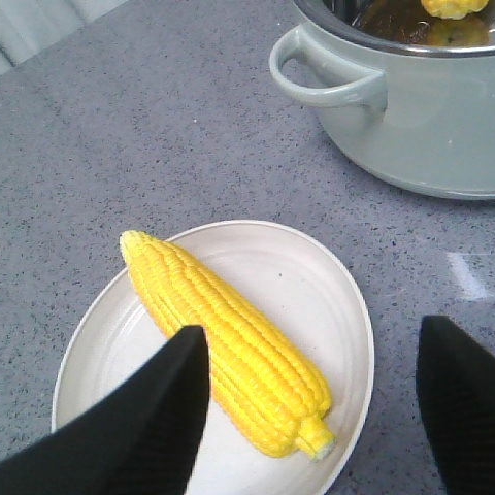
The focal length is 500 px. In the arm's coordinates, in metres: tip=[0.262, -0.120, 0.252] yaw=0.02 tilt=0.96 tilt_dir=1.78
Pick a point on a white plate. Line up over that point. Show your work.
White plate: at (278, 267)
Going straight down, the gripper lands at: (390, 461)
Offset right in the image ≈ -0.065 m
Offset up in the image ≈ 0.121 m
Image right, in the arm's axes = (cos(yaw), sin(yaw)) = (cos(0.02), sin(0.02)) = (1.000, 0.020)
Image up, in the arm's axes = (-sin(yaw), cos(yaw)) = (-0.020, 1.000)
Move = offset right × image right + offset up × image up = -0.065 × (1.000, 0.020) + 0.121 × (-0.020, 1.000) = (-0.067, 0.120) m
Goal = tip + move = (0.262, -0.120) + (-0.067, 0.120) = (0.195, 0.000) m
Length of the move = √((-0.067)² + 0.120²) = 0.137 m
Lined up to begin with (within 0.02 m)? 0.137 ≥ 0.02, so no
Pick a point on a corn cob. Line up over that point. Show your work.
Corn cob: at (274, 394)
Going straight down, the gripper lands at: (390, 461)
Offset right in the image ≈ -0.053 m
Offset up in the image ≈ 0.027 m
Image right, in the arm's axes = (cos(yaw), sin(yaw)) = (cos(0.02), sin(0.02)) = (1.000, 0.020)
Image up, in the arm's axes = (-sin(yaw), cos(yaw)) = (-0.020, 1.000)
Move = offset right × image right + offset up × image up = -0.053 × (1.000, 0.020) + 0.027 × (-0.020, 1.000) = (-0.054, 0.026) m
Goal = tip + move = (0.262, -0.120) + (-0.054, 0.026) = (0.208, -0.094) m
Length of the move = √((-0.054)² + 0.026²) = 0.060 m
Lined up to begin with (within 0.02 m)? 0.060 ≥ 0.02, so no
